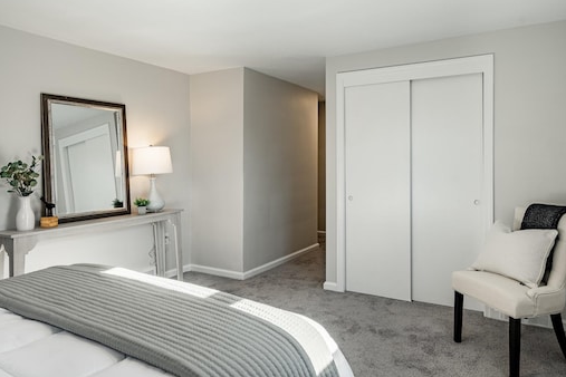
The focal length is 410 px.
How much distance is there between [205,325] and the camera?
1.47 meters

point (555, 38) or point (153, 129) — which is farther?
point (153, 129)

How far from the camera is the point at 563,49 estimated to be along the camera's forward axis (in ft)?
9.57

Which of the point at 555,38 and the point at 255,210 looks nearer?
the point at 555,38

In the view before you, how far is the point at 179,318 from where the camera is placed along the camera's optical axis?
5.04ft

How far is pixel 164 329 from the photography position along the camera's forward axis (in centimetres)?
143

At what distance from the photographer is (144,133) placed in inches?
168

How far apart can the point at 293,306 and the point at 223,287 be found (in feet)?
2.93

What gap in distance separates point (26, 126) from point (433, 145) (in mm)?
3385

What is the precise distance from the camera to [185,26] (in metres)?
3.10

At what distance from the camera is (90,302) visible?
1709 mm

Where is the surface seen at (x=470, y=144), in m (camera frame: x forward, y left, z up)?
(3.35, -1.58, 0.37)

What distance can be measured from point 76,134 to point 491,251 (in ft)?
11.4

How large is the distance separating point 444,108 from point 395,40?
0.73 metres

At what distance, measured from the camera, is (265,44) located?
3.54m

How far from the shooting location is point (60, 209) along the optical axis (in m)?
3.52

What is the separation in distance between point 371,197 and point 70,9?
285 cm

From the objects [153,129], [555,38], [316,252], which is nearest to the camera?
[555,38]

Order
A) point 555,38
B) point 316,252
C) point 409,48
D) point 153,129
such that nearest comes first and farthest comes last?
point 555,38 → point 409,48 → point 153,129 → point 316,252

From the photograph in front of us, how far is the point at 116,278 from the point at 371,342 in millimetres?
1762

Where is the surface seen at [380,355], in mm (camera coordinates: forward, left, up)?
(2672, -635, -1083)

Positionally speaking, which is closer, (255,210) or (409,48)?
(409,48)

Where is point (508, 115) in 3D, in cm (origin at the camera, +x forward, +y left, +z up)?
(315, -180, 58)
